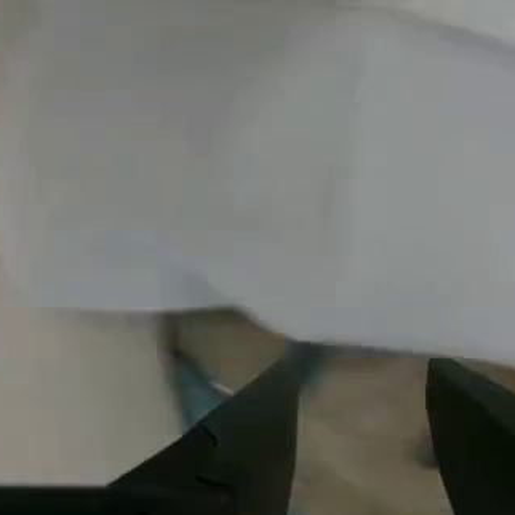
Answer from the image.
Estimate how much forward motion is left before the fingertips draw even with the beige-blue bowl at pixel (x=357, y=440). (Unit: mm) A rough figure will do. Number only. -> 65
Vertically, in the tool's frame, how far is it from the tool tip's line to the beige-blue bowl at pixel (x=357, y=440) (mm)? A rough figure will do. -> down 64
